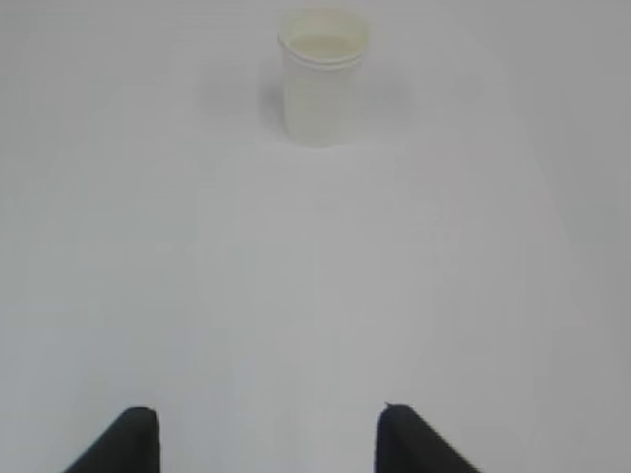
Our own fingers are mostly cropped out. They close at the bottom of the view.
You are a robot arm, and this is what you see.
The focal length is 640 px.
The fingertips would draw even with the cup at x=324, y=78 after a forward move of 39.8 centimetres.
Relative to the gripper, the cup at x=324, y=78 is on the right.
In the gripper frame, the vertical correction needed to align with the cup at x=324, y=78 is 4.4 centimetres up.
